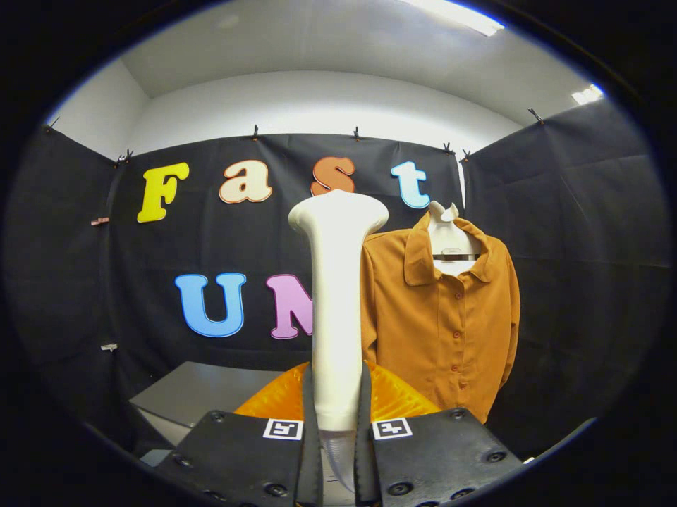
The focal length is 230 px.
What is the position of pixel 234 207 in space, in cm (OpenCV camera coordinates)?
(-43.5, -22.6, 88.4)

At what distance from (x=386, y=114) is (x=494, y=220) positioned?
93.3 cm

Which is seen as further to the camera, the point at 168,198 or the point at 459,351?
the point at 168,198

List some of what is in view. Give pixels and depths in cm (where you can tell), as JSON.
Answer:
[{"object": "black cloth wall", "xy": [588, 282]}, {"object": "white garment steamer", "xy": [334, 296], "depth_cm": 12.9}]

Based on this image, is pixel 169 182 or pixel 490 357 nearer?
pixel 490 357

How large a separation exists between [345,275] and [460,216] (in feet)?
4.114

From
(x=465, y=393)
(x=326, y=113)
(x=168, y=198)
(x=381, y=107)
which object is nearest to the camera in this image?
(x=465, y=393)

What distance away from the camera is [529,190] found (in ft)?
2.337

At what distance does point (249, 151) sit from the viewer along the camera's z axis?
0.924 metres

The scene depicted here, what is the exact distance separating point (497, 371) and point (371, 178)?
1011mm

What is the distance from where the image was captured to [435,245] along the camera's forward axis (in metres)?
0.468

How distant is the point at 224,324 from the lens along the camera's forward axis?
2.697 feet

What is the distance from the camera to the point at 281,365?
2.805 ft

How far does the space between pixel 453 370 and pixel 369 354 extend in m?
0.220

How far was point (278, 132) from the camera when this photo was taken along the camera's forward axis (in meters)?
0.975

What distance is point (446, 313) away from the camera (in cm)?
43.2

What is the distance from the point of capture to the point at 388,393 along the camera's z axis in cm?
8.8

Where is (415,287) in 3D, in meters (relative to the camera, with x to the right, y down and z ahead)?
(0.154, 0.077, 0.438)
